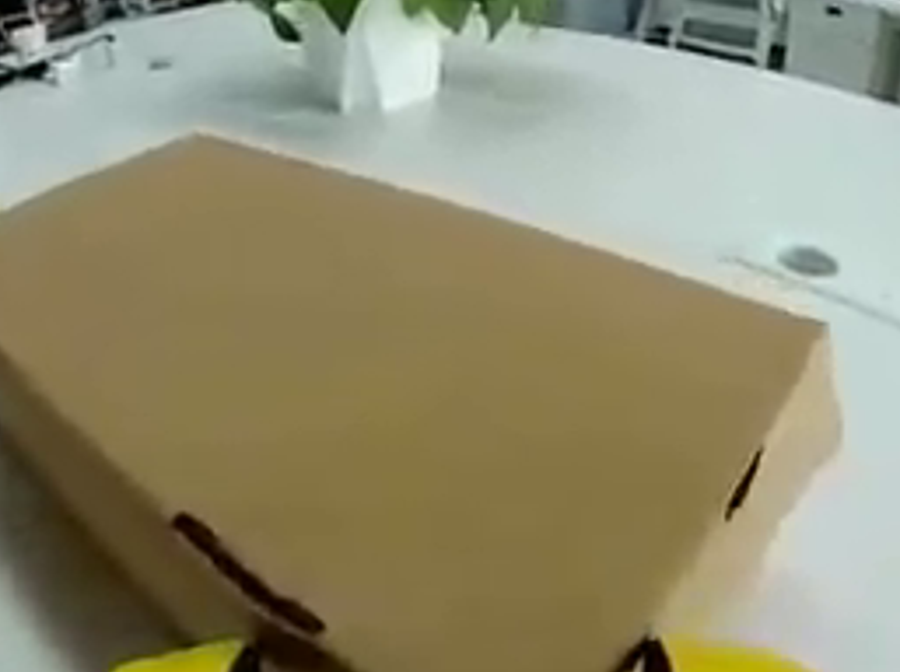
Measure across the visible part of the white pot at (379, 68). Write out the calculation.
Real size ~ 13.9 cm
Edges: (311, 66), (447, 33)
Apparent size = sqrt((447 - 311)**2 + (66 - 33)**2) = 140 px
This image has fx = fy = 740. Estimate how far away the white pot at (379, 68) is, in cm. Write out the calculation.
Depth = focal length * real size / apparent size = 740 * 13.9 / 140 = 73.5 cm
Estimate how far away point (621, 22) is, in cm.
445.5
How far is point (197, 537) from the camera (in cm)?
12.9
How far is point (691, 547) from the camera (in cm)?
12.0
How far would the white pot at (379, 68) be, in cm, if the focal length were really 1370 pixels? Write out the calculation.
Depth = focal length * real size / apparent size = 1370 * 13.9 / 140 = 136.0 cm
